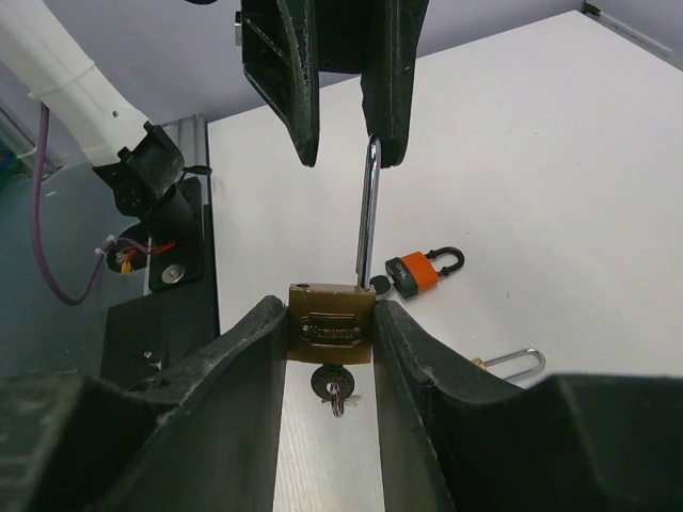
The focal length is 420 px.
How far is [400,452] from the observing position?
89 millimetres

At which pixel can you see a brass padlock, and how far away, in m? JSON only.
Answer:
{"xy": [331, 324], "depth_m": 0.144}

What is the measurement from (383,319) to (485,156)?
0.499 m

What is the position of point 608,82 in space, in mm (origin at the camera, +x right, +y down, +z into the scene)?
(394, -248, 605)

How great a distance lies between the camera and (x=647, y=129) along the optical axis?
532 millimetres

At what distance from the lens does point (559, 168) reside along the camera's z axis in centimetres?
52.0

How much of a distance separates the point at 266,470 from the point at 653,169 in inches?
22.51

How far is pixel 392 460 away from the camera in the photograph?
0.102 meters

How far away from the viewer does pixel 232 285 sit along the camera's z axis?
506 mm

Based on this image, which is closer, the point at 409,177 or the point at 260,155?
the point at 409,177

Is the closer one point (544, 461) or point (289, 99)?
point (544, 461)

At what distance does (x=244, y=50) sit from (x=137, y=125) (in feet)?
1.069

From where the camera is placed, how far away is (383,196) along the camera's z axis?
54.7 centimetres

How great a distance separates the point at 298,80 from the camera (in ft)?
0.482

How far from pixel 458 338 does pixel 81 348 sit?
427 millimetres

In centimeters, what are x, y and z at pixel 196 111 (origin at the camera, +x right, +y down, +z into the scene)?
(-26.1, -26.0, 76.7)

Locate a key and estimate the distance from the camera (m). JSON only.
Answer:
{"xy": [331, 384], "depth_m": 0.149}

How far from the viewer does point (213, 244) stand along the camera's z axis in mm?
559

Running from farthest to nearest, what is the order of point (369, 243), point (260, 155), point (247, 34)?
point (260, 155)
point (247, 34)
point (369, 243)
